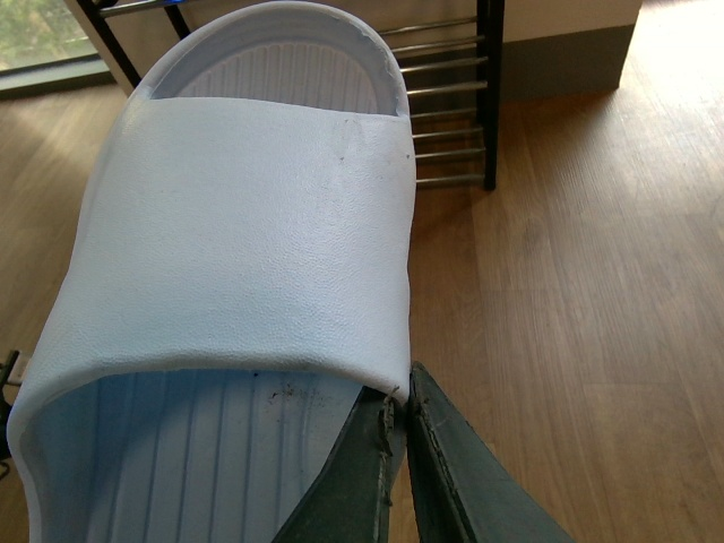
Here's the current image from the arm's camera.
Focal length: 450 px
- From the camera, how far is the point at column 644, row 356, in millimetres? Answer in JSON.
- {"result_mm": 536}
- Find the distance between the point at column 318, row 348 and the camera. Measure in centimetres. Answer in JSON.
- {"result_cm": 7.9}
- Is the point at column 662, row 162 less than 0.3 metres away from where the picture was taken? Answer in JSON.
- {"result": false}
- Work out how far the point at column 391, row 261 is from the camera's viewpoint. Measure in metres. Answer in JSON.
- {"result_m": 0.101}
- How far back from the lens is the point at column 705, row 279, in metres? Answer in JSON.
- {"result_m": 0.575}
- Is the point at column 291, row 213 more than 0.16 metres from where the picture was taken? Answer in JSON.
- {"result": false}
